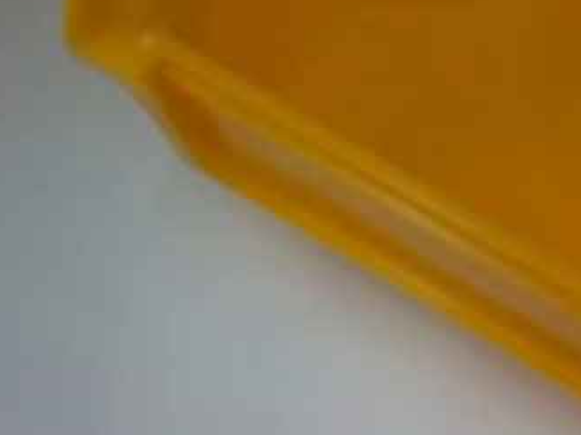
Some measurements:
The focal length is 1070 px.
How far does the camera sit from the spot at (532,103), in centimeters? Just the number.
21.6
How far is the spot at (535,89) away from the spot at (41,402), in centimeters? Just the number.
11.5
How far from the camera would you say the spot at (478,430) is, in centimeters? Just the number.
20.0
Can you tell how far the spot at (141,368) is from the camera, in centimeters? Just the number.
20.8
Give me the depth of the spot at (29,128). Give it in centimeters. Just the number.
22.3
